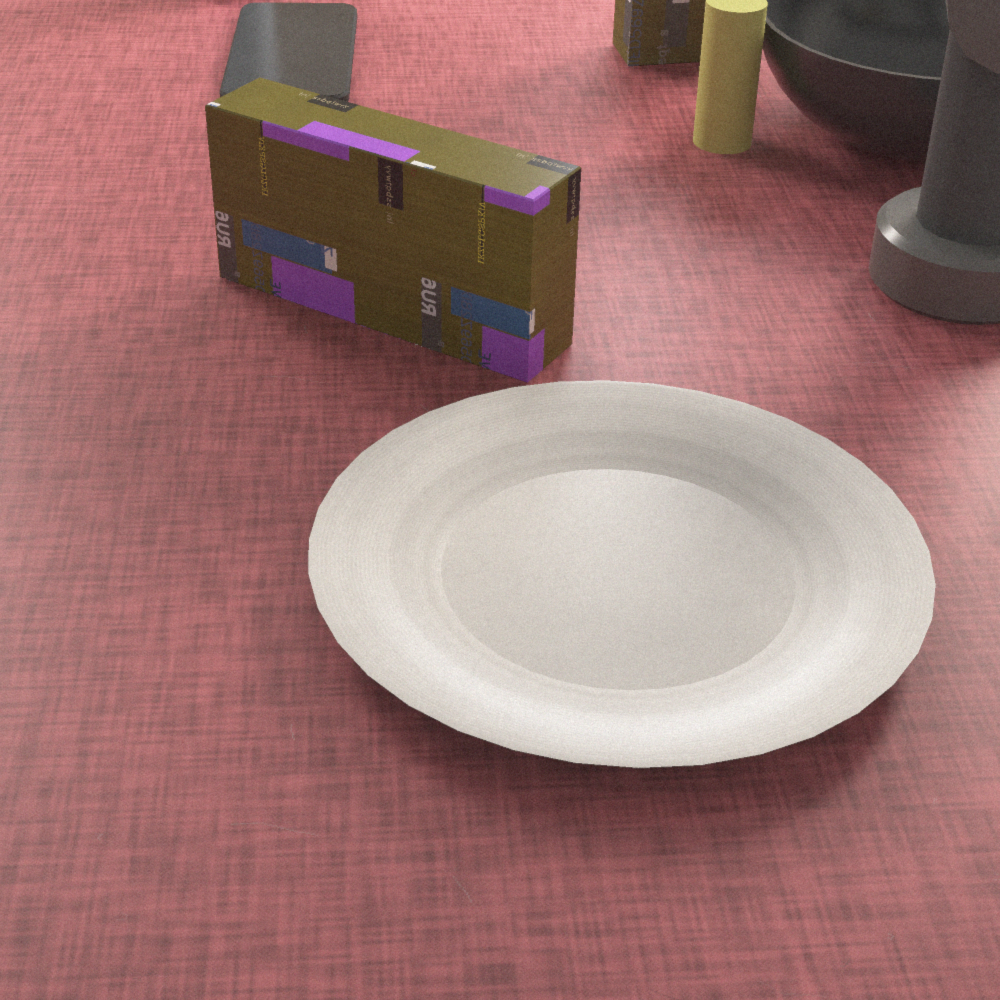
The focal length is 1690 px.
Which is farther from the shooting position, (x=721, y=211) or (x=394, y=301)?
(x=721, y=211)

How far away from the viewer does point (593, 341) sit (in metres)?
0.804

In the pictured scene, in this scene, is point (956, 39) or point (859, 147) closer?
point (956, 39)

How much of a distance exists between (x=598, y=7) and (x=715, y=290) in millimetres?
399

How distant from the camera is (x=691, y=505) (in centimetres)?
69.2

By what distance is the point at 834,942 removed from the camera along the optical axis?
20.36 inches

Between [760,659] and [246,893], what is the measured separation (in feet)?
0.670

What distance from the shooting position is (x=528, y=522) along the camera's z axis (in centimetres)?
68.0

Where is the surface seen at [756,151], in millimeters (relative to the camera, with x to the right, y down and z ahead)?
(148, -202, 981)

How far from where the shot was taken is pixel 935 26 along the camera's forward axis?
3.455 ft

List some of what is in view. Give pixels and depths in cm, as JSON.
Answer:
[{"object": "box", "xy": [396, 225], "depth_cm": 76.7}, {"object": "cylinder", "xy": [729, 75], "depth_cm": 95.0}]

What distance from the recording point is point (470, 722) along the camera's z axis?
57.0 cm

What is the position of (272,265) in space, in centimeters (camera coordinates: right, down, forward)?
(-11.0, -11.4, 82.2)

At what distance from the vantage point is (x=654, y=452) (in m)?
0.716

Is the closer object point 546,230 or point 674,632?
point 674,632

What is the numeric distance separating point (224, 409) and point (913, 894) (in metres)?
0.371

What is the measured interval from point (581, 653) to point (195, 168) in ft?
1.497

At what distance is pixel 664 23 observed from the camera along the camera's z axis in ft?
3.507
